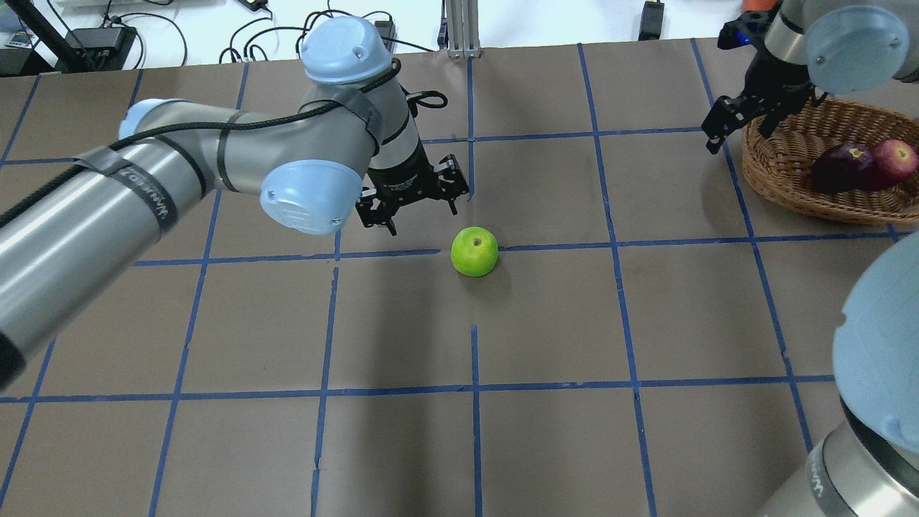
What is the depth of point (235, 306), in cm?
86.4
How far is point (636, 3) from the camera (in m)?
1.216
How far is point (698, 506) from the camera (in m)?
0.704
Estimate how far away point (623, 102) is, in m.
0.996
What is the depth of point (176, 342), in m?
0.842
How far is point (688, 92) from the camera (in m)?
0.997
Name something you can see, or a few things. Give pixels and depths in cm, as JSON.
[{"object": "black box device", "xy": [87, 49], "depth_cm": 121.9}, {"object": "aluminium frame post", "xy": [462, 22], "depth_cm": 98.7}]
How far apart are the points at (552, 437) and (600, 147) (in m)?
0.536
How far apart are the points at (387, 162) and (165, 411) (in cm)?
57.8
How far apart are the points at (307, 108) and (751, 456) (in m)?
0.750
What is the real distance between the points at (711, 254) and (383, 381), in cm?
59.0
